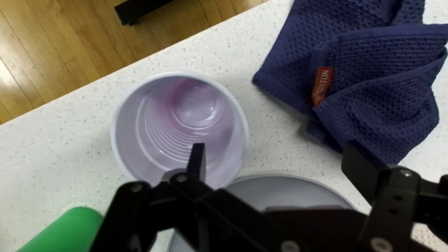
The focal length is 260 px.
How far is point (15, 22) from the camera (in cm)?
106.6
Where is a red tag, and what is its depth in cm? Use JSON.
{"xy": [324, 75], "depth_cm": 22.0}
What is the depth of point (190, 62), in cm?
27.1
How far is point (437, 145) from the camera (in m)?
0.302
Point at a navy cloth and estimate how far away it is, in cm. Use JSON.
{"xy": [366, 37], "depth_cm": 21.1}
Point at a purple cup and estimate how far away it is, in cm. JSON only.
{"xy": [179, 111], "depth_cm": 28.6}
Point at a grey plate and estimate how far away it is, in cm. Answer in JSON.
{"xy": [266, 191], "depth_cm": 31.0}
